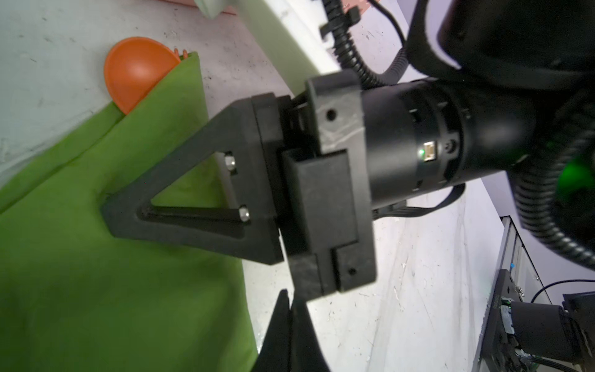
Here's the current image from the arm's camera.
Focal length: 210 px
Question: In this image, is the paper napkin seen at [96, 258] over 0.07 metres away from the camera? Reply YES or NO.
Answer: YES.

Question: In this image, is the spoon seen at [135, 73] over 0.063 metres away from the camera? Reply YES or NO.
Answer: YES.

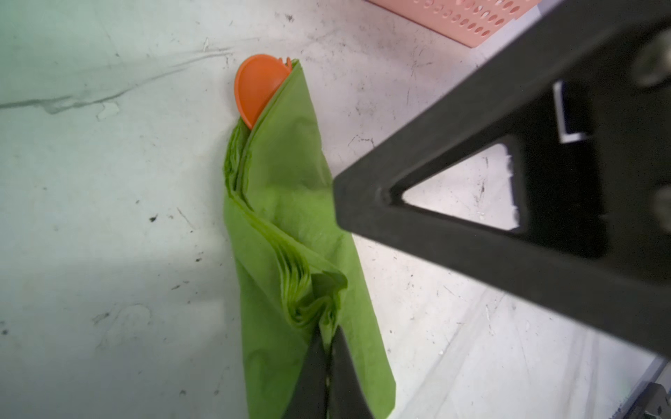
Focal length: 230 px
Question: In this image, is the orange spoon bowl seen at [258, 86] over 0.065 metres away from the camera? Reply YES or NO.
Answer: YES.

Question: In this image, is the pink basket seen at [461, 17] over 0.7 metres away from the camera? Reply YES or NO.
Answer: NO.

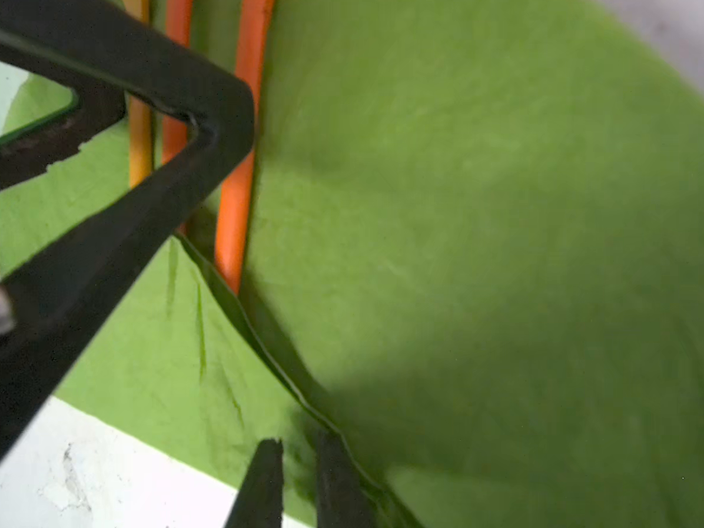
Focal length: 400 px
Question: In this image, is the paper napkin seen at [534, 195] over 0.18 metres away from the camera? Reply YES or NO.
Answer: NO.

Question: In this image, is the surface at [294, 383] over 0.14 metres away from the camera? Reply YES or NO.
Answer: NO.

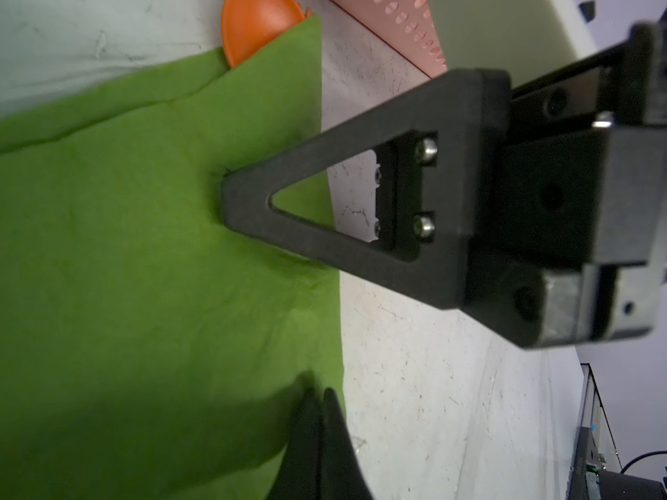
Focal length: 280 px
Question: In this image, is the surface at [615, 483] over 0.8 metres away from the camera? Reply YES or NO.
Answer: NO.

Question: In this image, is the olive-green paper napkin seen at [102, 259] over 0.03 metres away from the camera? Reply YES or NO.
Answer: YES.

